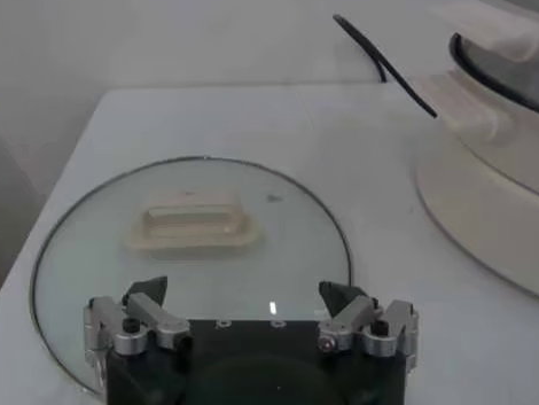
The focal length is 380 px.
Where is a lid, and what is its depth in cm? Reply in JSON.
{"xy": [239, 281], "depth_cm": 32.8}
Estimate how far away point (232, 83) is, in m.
0.60
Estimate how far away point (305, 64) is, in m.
0.59
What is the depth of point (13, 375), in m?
0.27
